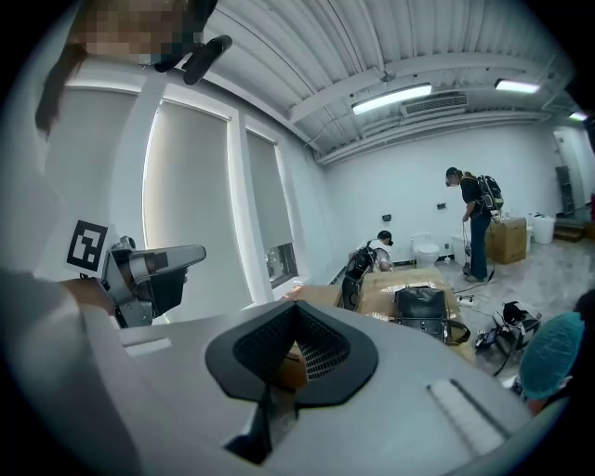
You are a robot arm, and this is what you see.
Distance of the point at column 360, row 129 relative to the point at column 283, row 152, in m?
1.65 m
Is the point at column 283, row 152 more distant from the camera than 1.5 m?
yes
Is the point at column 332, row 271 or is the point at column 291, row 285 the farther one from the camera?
the point at column 332, row 271
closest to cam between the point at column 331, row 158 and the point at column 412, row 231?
the point at column 412, row 231
